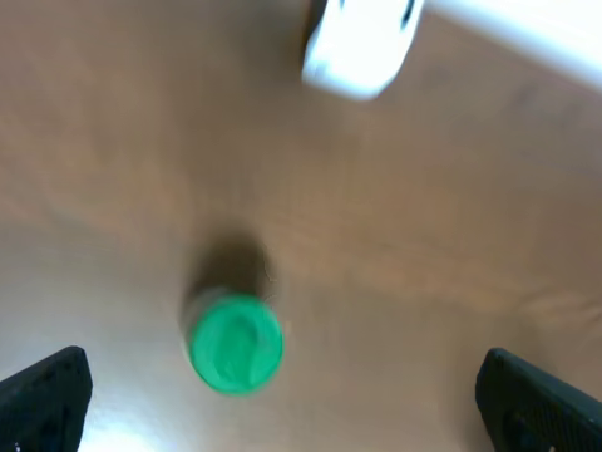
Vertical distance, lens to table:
35.9 centimeters
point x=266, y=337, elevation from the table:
7.8 centimeters
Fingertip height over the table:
26.6 centimeters
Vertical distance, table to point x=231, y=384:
7.8 centimeters
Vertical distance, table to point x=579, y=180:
0.0 centimeters
